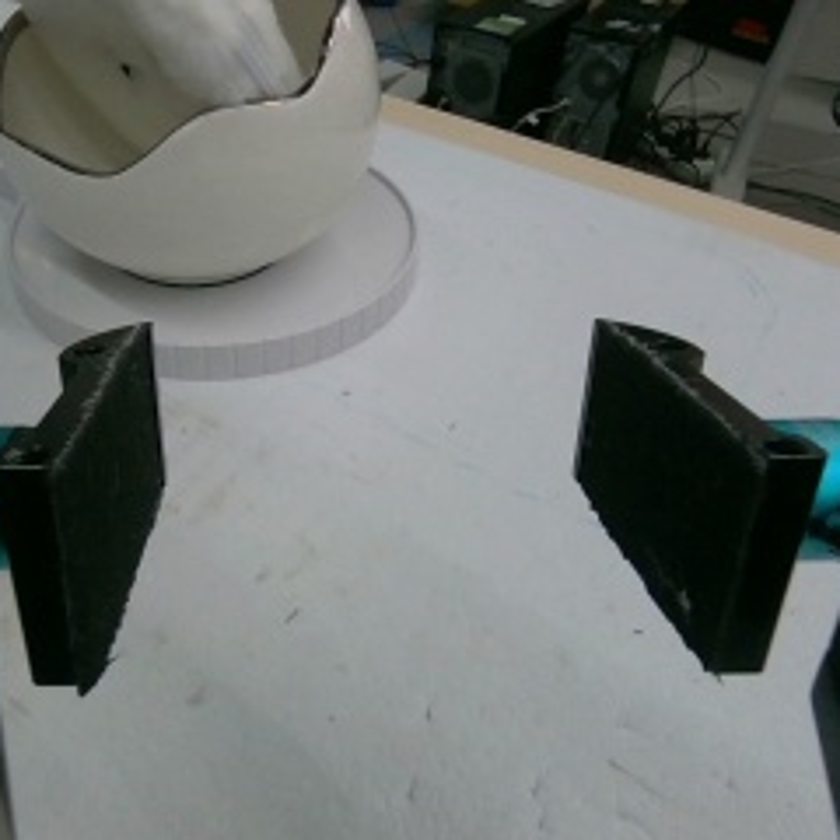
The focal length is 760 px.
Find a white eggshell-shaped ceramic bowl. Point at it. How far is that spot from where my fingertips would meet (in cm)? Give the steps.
Where the fingertips would meet: pixel (371, 463), depth ≈ 11.2 cm
White eggshell-shaped ceramic bowl: pixel (183, 194), depth ≈ 22.6 cm
Forward = object depth − fingertip depth = 22.6 − 11.2 = 11.4 cm
Right of the fingertips ≈ -4.6 cm
Down from the fingertips ≈ -7.3 cm
Distance = √(forward² + right² + down²) = √(11.4² + (-4.6)² + (-7.3)²) = 14.3 cm
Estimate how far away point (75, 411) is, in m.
0.086
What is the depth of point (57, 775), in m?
0.170
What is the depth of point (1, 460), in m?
0.077
